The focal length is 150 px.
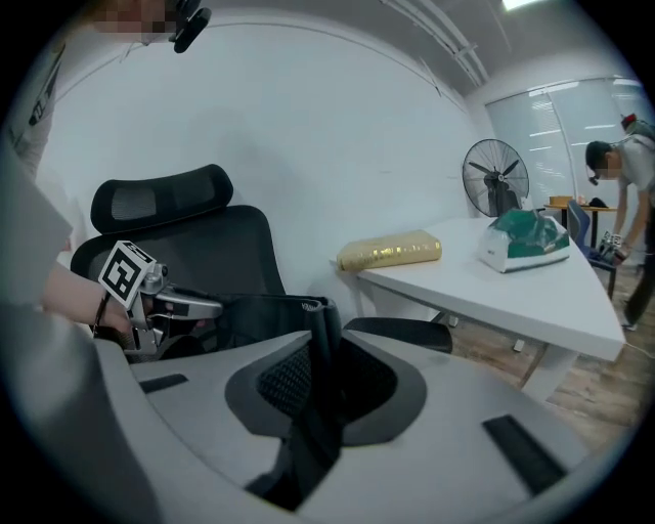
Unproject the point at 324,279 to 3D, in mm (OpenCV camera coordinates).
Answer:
(-16, 84, 595)

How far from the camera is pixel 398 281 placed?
0.849ft

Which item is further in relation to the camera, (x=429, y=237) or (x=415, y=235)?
(x=415, y=235)

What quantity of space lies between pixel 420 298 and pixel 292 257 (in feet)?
1.389

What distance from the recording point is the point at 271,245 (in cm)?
45.0

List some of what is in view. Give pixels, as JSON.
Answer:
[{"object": "band", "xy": [319, 337]}]

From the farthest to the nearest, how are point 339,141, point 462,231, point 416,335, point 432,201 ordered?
1. point 432,201
2. point 339,141
3. point 462,231
4. point 416,335

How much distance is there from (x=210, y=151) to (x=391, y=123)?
938mm

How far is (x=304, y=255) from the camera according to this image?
0.555 m

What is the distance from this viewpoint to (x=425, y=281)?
0.226 m

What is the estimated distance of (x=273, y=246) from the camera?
502 mm

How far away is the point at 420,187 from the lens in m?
0.828

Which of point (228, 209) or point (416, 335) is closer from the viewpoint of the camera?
point (416, 335)

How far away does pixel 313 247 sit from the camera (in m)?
0.567

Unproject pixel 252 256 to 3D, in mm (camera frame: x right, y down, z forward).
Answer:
(-220, -6, 416)

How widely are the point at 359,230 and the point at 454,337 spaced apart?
1.119m

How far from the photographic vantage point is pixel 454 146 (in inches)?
42.47

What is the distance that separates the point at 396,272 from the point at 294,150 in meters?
0.549
